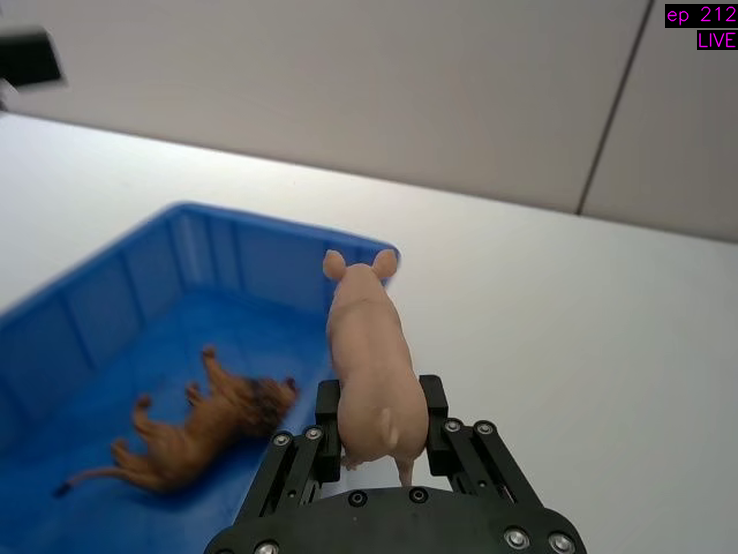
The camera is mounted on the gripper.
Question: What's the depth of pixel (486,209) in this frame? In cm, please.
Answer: 51.5 centimeters

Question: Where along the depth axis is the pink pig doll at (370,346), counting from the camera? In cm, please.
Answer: 15.8 centimeters

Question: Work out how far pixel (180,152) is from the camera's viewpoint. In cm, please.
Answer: 60.5 centimeters

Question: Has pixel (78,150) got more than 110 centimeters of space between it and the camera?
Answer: no

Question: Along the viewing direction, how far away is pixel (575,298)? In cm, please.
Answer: 39.6 centimeters

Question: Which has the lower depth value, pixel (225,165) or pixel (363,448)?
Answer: pixel (363,448)

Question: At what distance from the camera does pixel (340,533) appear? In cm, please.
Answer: 9.7 centimeters

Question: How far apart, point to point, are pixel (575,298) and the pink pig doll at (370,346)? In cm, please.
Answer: 30.0 centimeters

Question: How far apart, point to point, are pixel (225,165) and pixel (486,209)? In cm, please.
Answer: 32.9 centimeters

